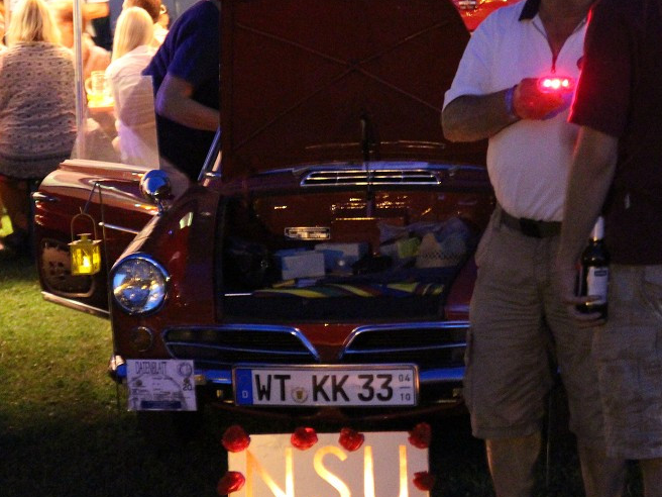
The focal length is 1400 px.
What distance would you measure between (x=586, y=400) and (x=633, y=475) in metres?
1.20

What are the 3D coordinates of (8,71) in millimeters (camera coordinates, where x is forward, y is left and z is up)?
(9647, 2209, 1214)

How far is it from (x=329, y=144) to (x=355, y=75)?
13.4 inches

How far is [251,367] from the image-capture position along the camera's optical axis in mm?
4688

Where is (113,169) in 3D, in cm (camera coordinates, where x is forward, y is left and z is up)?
(669, 103, 38)

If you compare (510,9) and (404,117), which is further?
(404,117)

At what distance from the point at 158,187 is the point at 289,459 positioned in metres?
1.54

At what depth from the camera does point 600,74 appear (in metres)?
3.01

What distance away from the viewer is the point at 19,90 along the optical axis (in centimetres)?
962

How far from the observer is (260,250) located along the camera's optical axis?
5.41 m

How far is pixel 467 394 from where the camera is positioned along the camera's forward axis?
153 inches

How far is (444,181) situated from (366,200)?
35 centimetres

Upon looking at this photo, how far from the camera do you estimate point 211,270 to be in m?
4.93

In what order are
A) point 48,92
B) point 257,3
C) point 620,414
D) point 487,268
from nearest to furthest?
point 620,414
point 487,268
point 257,3
point 48,92

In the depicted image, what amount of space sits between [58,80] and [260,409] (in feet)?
18.0

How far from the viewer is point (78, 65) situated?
31.4 ft

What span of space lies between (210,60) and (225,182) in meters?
0.77

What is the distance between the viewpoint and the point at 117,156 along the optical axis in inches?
340

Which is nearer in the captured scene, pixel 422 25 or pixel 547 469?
pixel 547 469

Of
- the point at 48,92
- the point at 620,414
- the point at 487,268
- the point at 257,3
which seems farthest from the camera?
the point at 48,92

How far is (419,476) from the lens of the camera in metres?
4.28

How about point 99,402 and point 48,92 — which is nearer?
point 99,402

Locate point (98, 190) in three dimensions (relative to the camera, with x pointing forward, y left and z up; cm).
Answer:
(615, 102, 25)
